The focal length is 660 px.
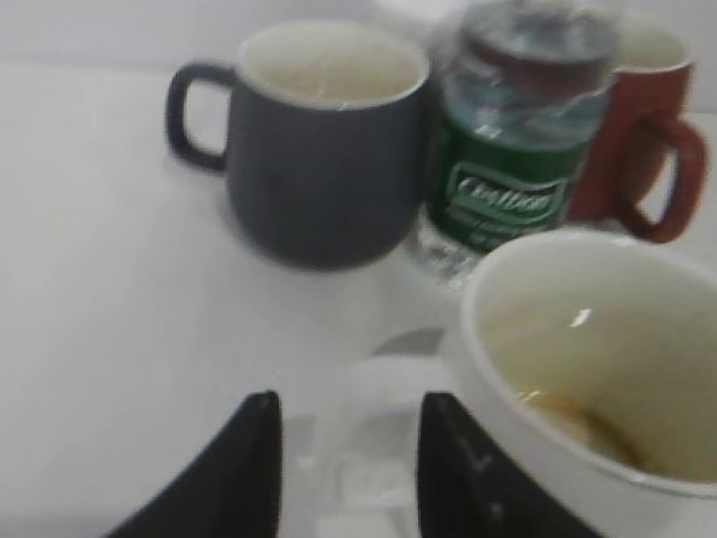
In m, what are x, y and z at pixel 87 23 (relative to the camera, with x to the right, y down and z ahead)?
(-0.169, -0.153, 0.410)

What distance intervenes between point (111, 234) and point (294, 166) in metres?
0.101

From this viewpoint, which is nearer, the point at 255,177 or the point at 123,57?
the point at 255,177

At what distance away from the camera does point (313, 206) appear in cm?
26.2

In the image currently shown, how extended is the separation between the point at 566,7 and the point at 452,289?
0.397ft

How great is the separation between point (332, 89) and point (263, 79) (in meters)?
0.039

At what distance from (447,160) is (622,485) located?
0.502ft

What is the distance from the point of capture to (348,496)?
0.215m

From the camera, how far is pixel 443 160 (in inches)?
10.39

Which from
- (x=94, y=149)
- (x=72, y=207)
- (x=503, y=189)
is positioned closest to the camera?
(x=503, y=189)

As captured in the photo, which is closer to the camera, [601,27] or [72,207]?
[601,27]

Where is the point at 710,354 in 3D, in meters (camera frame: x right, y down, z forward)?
(0.094, 0.023, 0.184)

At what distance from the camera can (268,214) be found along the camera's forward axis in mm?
271

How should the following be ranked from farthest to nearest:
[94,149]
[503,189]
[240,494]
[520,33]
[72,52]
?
[72,52], [94,149], [503,189], [520,33], [240,494]

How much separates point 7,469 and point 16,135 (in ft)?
0.673

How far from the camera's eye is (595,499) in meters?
0.140

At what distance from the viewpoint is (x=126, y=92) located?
39.3 centimetres

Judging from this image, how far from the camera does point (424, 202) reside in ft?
0.951

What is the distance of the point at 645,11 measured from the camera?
1.344ft

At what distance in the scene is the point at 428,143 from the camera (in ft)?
0.899

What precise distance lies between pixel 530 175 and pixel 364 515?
0.436 ft

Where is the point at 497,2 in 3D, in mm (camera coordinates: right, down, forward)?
(48, -92, 232)

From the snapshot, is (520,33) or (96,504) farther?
(520,33)
